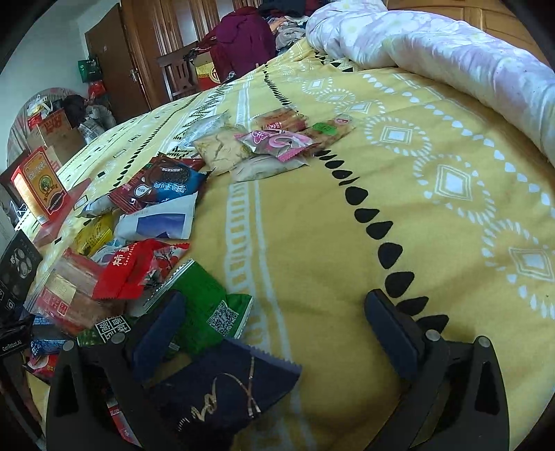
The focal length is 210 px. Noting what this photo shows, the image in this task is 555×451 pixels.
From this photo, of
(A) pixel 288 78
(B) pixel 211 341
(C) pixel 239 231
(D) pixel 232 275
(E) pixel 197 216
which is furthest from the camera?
(A) pixel 288 78

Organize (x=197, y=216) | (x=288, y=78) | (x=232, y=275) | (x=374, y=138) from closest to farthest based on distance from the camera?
(x=232, y=275)
(x=197, y=216)
(x=374, y=138)
(x=288, y=78)

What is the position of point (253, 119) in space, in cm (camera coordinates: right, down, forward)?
(-3.8, -18.3, 31.6)

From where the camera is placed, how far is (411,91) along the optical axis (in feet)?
0.781

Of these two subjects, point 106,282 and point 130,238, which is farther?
point 130,238

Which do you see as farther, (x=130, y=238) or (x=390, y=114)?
(x=390, y=114)

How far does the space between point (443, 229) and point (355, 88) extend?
1.140 feet

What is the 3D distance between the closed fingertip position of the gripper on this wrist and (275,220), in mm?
47

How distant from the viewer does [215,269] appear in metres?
0.127

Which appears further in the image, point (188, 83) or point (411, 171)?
point (188, 83)

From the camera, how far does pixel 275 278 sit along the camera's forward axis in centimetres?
11.4

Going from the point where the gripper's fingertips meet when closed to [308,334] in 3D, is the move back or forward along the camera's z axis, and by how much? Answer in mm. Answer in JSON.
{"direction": "back", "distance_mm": 42}

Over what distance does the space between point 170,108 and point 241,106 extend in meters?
0.531

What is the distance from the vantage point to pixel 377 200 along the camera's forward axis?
0.138m

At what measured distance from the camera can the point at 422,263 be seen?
95mm

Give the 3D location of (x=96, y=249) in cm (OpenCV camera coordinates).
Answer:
(-17.4, 1.8, 15.0)

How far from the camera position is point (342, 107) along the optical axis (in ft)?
0.915

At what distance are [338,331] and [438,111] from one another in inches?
11.67

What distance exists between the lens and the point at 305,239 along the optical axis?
12.9cm

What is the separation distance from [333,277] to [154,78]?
225.7cm

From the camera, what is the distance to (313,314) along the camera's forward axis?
9.4 centimetres

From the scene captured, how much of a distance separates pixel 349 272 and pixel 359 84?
39.1cm

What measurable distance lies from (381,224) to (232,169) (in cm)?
14.9

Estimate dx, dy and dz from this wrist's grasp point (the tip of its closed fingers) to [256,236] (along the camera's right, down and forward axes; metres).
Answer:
(-0.014, -0.033, 0.010)

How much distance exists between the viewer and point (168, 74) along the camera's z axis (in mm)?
1340

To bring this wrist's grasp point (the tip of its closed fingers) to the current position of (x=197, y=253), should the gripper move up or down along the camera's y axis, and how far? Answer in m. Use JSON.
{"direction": "up", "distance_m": 0.021}

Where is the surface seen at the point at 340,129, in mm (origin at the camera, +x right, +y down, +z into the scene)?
(75, -118, 221)
